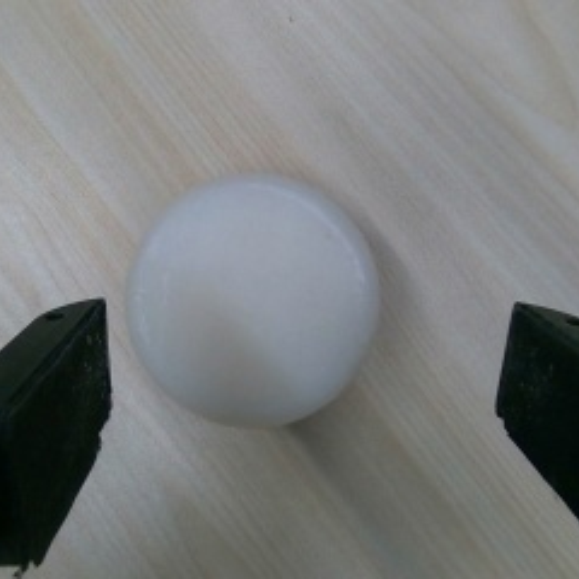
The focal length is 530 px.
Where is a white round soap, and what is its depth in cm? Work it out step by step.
Location: (252, 305)
Edges: (198, 410), (309, 188)
Apparent span = sqrt((309 - 198)^2 + (410 - 188)^2) = 248 px
Physical span: about 6.2 cm
Depth = focal length * physical span / apparent span = 530 * 6.2 / 248 = 13.2 cm
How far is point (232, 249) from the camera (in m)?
0.129
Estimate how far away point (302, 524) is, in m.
0.161
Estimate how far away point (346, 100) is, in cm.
16.4
